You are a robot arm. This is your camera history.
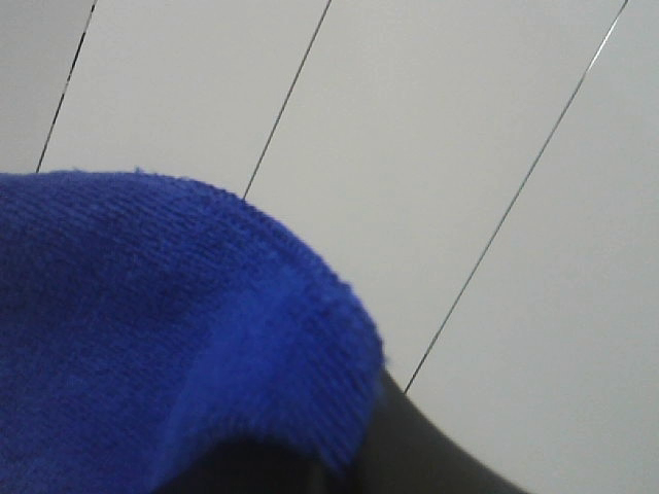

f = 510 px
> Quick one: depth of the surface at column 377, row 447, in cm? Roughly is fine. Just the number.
7
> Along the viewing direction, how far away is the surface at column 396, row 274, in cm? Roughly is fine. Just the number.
72
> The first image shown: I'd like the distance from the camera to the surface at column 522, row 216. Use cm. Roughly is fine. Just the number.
66
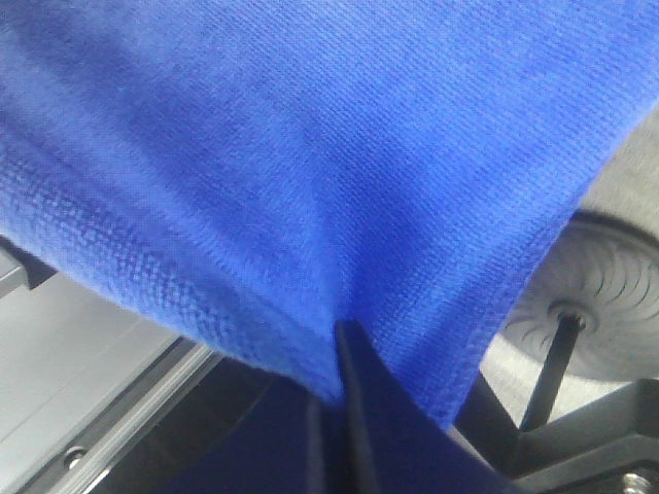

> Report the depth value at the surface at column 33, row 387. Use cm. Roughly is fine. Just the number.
32
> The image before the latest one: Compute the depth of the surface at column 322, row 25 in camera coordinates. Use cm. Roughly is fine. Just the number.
71
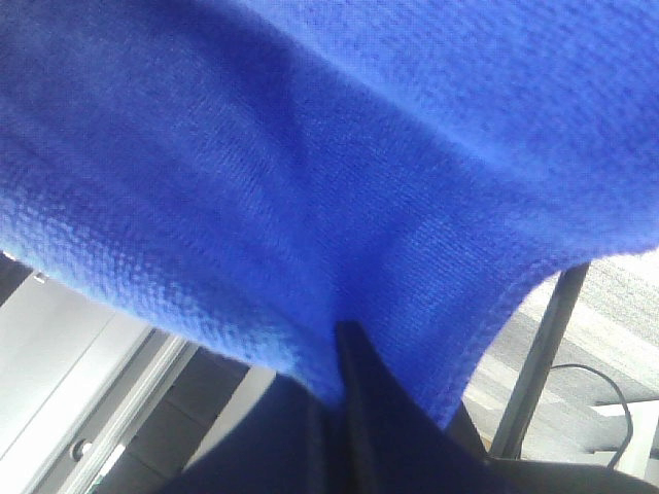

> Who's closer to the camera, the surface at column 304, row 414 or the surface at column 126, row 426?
surface at column 304, row 414
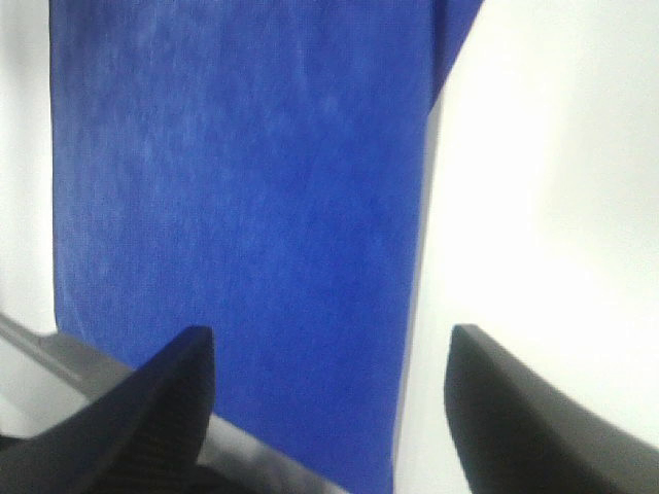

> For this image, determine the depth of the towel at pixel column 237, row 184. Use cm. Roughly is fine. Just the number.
34
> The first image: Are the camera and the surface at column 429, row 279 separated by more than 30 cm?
Yes
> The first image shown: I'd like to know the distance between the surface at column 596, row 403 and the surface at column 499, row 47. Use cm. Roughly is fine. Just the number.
46
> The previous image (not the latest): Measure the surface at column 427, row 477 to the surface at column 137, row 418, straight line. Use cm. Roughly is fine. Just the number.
37
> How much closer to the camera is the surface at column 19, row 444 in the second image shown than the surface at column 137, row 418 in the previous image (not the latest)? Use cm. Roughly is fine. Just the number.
7
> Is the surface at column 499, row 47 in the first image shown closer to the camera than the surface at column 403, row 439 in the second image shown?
No
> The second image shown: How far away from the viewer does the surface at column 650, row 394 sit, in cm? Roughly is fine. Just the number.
19
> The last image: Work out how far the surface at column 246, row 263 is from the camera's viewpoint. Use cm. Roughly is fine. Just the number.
35
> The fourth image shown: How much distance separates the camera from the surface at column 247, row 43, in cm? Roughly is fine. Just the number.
30
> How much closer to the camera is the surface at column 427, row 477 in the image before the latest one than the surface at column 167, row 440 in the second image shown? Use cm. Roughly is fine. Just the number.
25
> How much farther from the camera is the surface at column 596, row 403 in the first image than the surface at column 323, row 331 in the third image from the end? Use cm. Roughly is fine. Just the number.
55
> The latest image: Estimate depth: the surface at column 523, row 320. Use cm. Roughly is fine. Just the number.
28
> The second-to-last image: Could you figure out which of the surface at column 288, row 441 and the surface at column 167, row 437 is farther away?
surface at column 167, row 437
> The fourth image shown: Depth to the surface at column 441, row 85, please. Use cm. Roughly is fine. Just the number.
26
